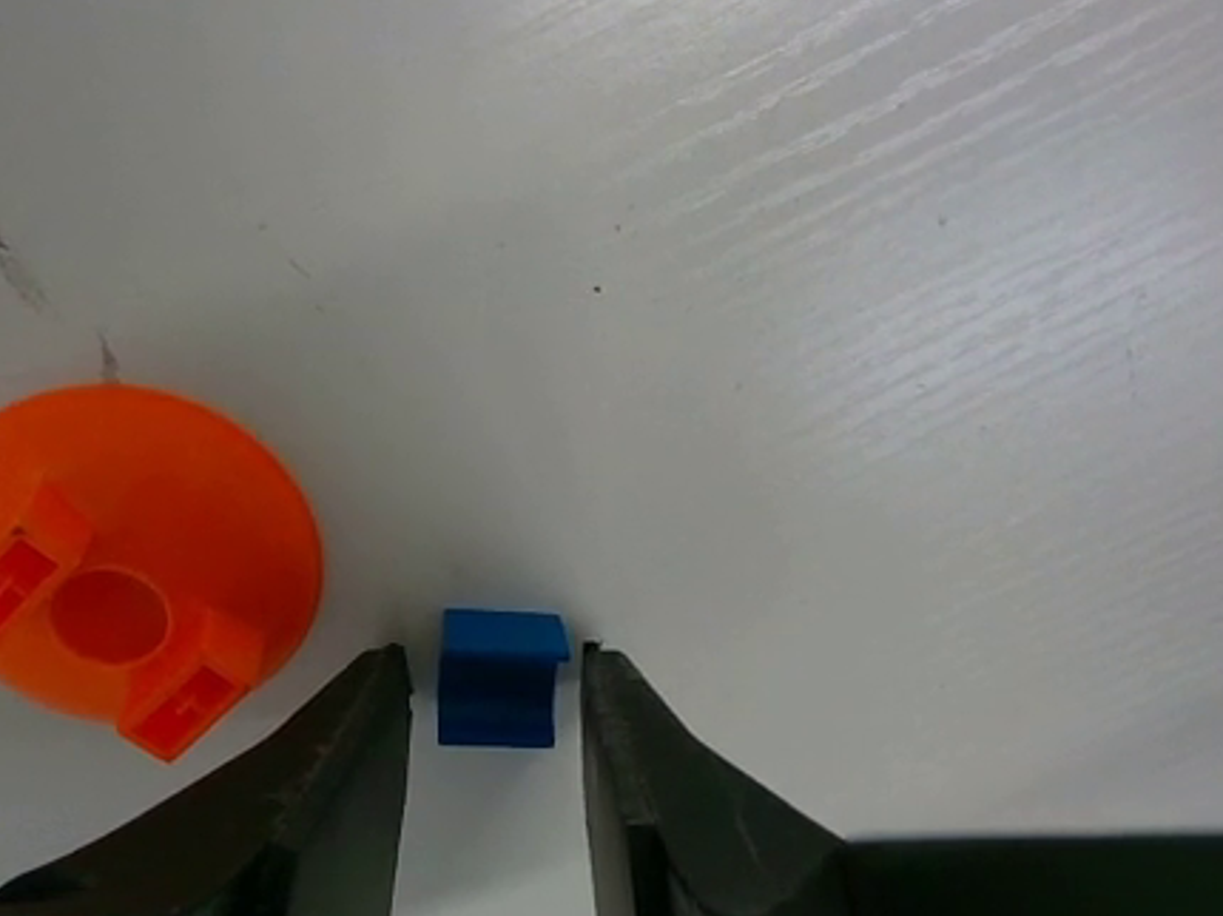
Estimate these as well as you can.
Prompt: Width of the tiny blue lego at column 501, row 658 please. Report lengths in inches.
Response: Around 0.6 inches, I'd say.

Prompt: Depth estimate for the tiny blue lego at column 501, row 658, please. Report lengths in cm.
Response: That's 13.8 centimetres.

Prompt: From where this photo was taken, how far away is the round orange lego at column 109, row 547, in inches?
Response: The camera is 5.0 inches from the round orange lego at column 109, row 547.

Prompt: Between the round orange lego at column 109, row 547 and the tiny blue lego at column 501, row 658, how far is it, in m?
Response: Around 0.048 metres.

